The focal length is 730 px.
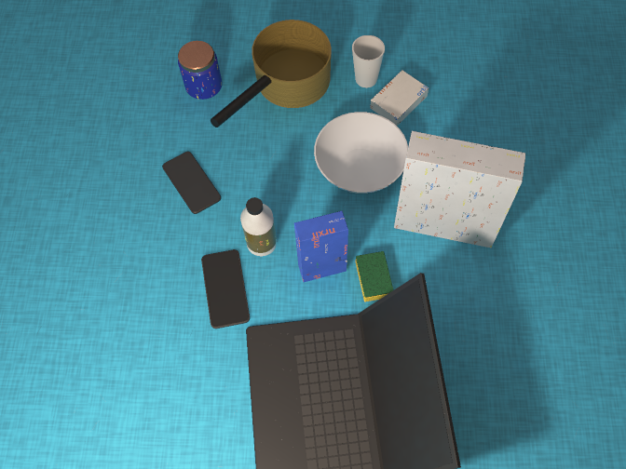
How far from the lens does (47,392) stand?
1.350m

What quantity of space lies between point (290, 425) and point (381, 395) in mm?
171

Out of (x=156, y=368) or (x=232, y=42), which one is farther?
(x=232, y=42)

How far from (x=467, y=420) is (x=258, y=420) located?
1.229 feet

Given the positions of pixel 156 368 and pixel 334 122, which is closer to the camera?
pixel 156 368

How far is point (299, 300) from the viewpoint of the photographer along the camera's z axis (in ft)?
4.648

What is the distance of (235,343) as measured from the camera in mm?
1381

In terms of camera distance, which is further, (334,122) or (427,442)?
(334,122)

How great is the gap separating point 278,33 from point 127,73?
1.165 ft

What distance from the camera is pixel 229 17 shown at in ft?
5.688

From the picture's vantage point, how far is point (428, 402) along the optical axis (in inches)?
46.33

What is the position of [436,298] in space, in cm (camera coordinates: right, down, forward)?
(24.0, 12.4, 141.1)

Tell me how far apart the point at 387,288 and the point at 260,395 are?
0.310m

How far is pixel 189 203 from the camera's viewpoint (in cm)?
150.6

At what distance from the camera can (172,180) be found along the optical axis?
1531mm

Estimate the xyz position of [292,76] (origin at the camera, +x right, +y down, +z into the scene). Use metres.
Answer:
(-0.045, -0.355, 1.648)

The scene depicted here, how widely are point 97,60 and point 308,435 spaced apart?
97.3 centimetres

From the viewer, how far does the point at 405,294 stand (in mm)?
1267

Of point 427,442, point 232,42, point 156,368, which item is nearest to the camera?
point 427,442

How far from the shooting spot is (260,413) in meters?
1.311

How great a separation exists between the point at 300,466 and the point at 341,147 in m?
0.661

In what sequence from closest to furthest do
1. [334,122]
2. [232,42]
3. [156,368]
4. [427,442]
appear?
[427,442]
[156,368]
[334,122]
[232,42]

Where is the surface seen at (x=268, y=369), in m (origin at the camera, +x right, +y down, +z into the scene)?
(-0.081, 0.249, 1.345)
